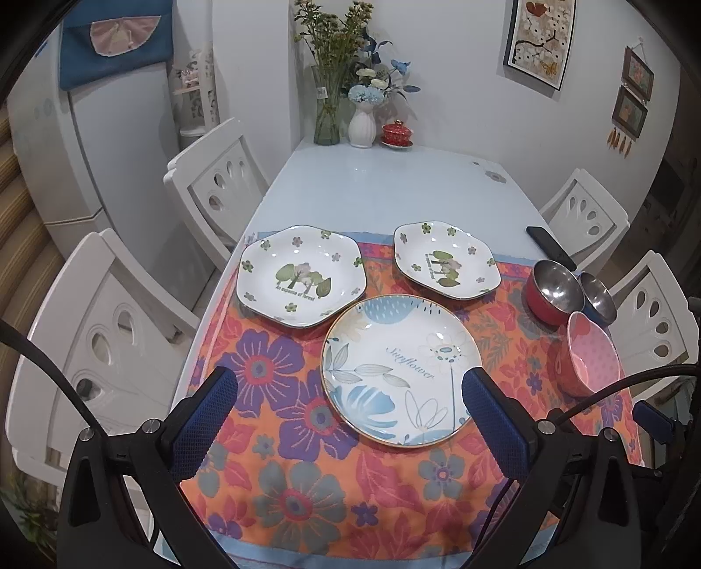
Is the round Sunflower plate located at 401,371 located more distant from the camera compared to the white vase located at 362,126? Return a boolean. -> false
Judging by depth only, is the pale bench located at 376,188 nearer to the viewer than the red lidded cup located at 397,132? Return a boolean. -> true
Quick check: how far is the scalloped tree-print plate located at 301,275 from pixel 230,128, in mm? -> I'd say 474 mm.
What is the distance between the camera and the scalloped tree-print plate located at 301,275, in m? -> That's 0.406 m.
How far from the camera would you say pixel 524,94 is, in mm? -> 630 mm, roughly.
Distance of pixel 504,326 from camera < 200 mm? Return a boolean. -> false
